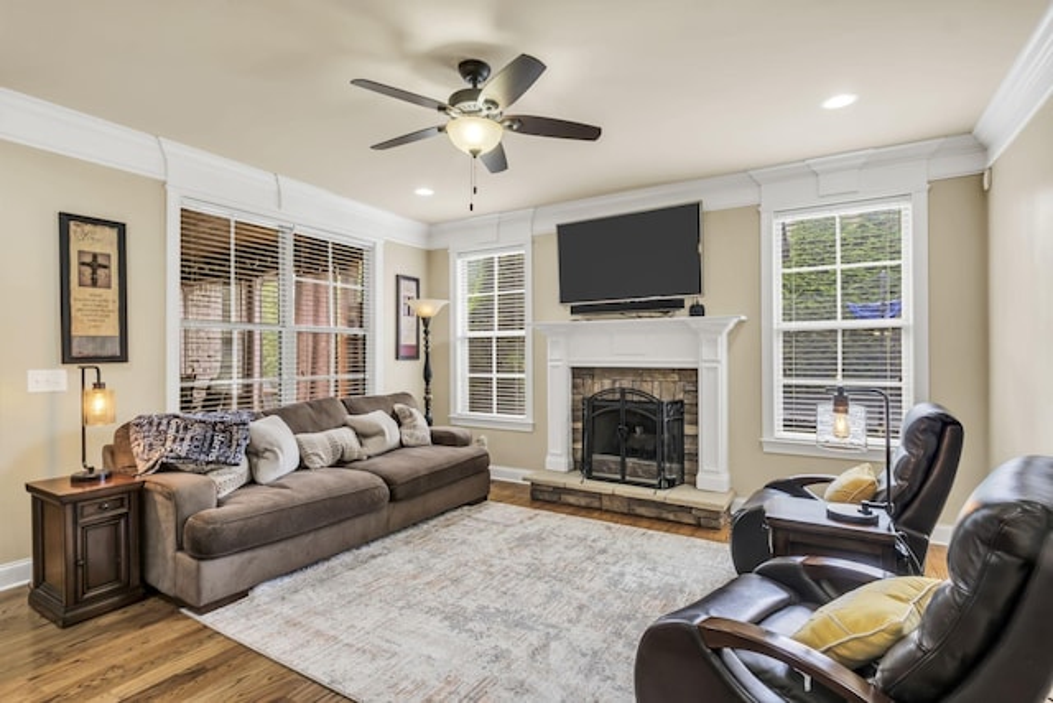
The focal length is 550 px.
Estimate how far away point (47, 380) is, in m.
3.201
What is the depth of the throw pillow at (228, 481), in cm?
321.5
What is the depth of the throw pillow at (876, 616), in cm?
142.6
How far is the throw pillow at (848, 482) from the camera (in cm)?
275.0
